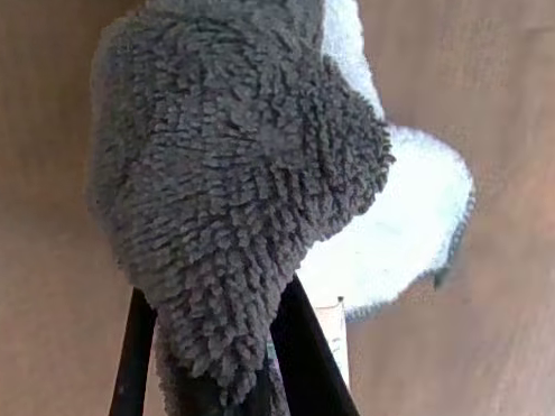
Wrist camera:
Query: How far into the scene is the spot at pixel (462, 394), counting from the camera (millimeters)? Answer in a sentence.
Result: The range from the camera to the spot at pixel (462, 394) is 384 millimeters.
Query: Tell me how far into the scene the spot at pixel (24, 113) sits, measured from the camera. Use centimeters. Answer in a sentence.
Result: Relative to the camera, the spot at pixel (24, 113) sits at a depth of 20.8 centimeters.
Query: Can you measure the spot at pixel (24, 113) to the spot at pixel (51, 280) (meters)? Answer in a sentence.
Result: The spot at pixel (24, 113) and the spot at pixel (51, 280) sit about 0.057 meters from each other.
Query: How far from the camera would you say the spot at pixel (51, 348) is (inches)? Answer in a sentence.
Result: Seen from the camera, the spot at pixel (51, 348) lies at a depth of 9.5 inches.
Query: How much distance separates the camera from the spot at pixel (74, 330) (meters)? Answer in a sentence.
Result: The spot at pixel (74, 330) is at a depth of 0.244 meters.
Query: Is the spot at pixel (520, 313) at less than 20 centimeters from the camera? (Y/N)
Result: N
